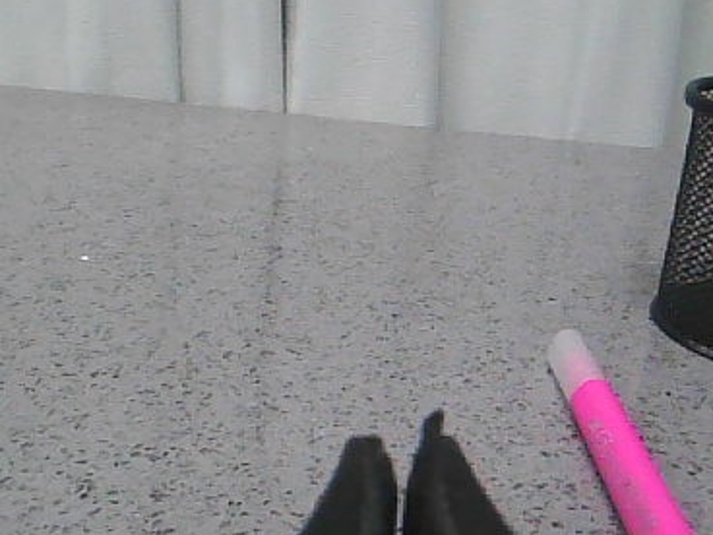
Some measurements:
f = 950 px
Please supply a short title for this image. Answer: Tabletop View from a Gripper Camera
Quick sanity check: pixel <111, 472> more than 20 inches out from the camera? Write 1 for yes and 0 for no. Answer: 0
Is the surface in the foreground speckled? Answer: Yes, it is speckled.
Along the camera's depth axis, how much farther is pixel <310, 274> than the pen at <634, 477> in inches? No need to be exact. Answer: 6
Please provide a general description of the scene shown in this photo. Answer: A speckled grey surface stretches back toward pale, curtain-like material. A bright pink, pen-like object with a whitish end lies at the lower right, and part of a black mesh container stands at the right edge. Dark gripper tips are visible at the bottom.
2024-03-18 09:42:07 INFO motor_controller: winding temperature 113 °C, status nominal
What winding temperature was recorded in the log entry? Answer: The recorded winding temperature was 113 °C.
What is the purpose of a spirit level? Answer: A spirit level is used to check whether a surface is horizontal or vertical.
